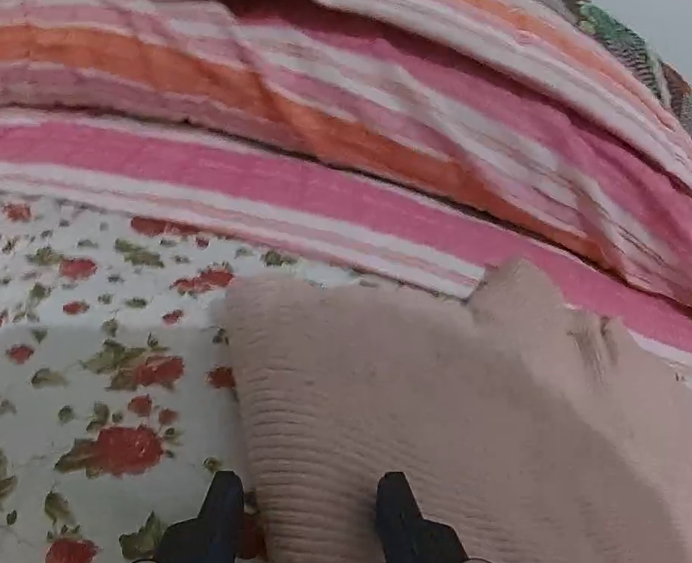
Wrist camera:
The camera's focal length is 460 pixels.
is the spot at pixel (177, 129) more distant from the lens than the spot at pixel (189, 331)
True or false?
True
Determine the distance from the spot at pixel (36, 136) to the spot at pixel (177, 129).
113 mm
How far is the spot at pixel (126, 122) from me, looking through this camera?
327 mm
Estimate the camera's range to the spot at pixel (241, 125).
322 mm
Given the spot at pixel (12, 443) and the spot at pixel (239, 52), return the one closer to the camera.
The spot at pixel (12, 443)
